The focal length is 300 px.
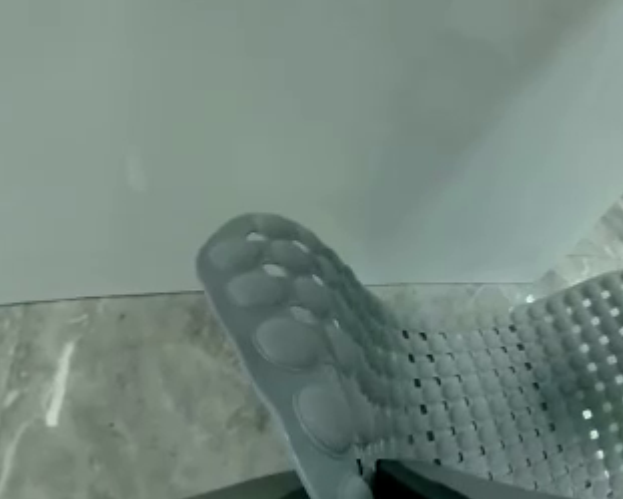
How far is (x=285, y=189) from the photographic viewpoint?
0.831 ft

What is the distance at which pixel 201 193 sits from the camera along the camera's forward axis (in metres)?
0.245

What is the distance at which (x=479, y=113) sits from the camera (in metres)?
0.212

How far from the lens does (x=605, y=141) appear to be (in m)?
0.226

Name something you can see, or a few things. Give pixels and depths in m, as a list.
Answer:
- white bathtub (323,43): 0.172 m

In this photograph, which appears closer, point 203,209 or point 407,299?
point 203,209

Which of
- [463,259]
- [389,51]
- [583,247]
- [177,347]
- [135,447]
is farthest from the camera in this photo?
[583,247]

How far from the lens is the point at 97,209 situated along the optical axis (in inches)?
9.27

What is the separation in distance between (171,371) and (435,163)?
0.308 meters

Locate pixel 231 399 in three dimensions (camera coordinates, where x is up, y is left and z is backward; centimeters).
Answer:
(-13.4, 7.8, -25.5)

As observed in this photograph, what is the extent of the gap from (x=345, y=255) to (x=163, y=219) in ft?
0.587

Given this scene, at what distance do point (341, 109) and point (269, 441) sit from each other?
27.0 cm

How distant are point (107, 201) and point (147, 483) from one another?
233mm

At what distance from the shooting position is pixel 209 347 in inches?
11.40

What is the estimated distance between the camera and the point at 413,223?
29.8 centimetres

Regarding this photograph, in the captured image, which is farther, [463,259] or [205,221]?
[463,259]

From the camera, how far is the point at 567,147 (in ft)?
0.767

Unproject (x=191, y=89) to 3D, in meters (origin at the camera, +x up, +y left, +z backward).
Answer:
(0.101, 0.076, -0.183)
